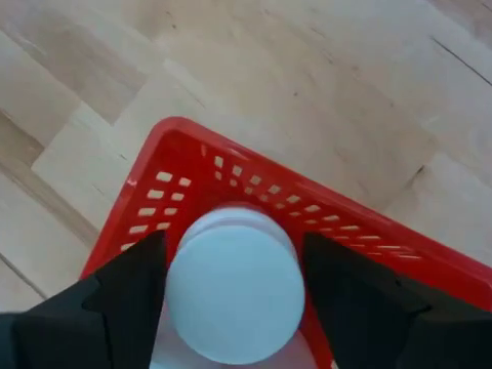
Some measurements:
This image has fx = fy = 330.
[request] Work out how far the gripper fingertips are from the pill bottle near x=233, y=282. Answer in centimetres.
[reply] 2.8 cm.
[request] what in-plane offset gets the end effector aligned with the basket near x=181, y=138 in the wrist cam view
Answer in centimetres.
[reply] The move is 1.8 cm left and 3.4 cm up.
